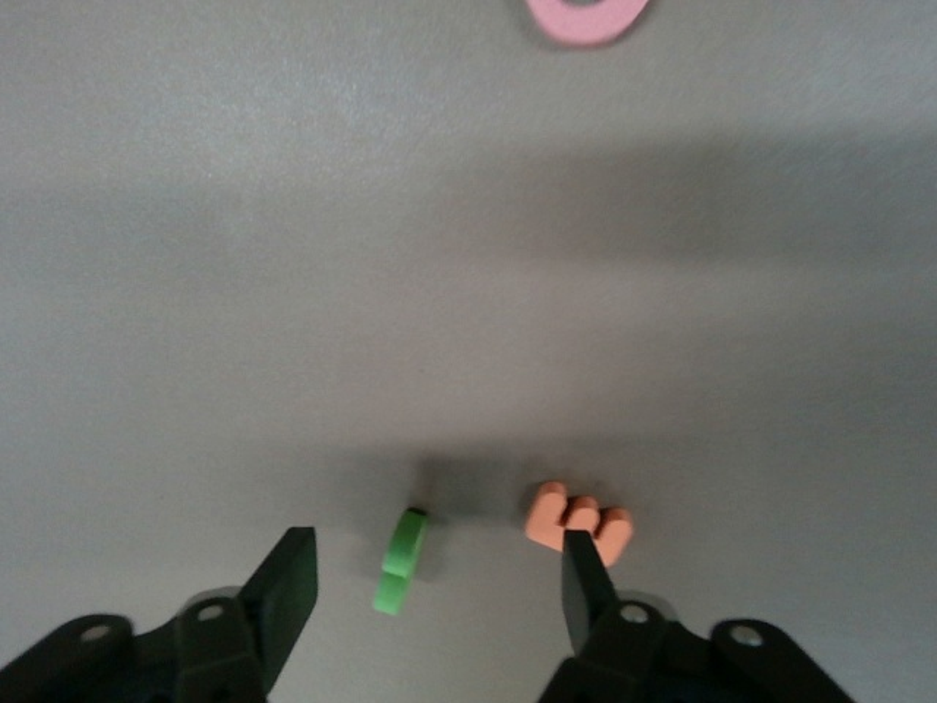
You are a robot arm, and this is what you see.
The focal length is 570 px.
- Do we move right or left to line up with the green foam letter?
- Left.
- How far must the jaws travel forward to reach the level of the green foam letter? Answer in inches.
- Looks like 0.8 inches.
